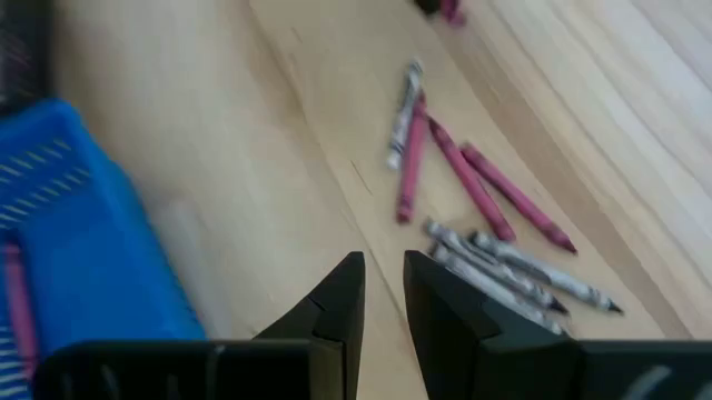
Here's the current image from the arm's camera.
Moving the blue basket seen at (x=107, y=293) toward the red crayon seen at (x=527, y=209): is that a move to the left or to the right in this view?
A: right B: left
A
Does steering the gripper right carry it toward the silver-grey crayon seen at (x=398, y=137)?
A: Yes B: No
A
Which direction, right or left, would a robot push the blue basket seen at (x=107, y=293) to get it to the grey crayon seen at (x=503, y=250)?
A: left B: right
B
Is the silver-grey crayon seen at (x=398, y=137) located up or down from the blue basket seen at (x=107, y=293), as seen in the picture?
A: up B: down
A
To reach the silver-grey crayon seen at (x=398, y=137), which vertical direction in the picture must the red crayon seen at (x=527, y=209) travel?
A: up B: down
A
